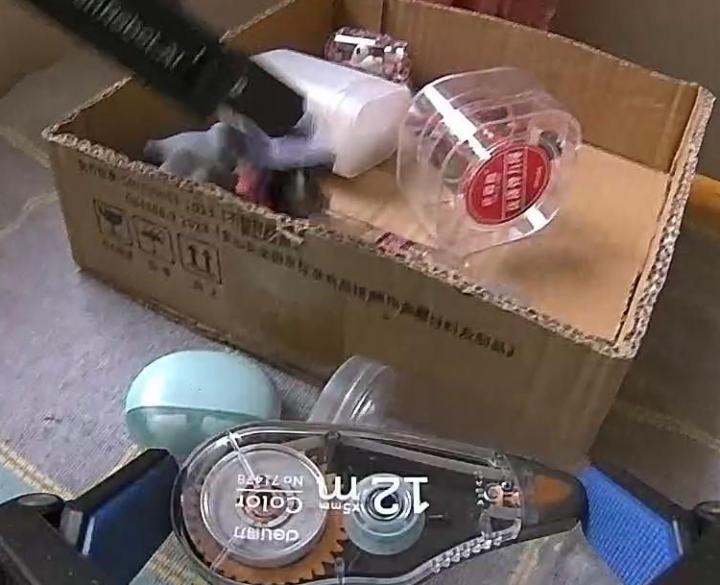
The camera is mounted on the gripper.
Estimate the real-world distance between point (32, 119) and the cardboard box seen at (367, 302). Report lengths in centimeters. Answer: approx. 30.4 cm
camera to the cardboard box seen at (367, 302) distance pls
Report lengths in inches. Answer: approx. 9.7 in
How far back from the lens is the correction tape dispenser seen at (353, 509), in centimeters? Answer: approx. 12.8 cm
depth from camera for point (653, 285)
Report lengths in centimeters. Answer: approx. 23.6 cm
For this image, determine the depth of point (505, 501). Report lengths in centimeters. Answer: approx. 13.0 cm
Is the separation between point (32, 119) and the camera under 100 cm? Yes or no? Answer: yes
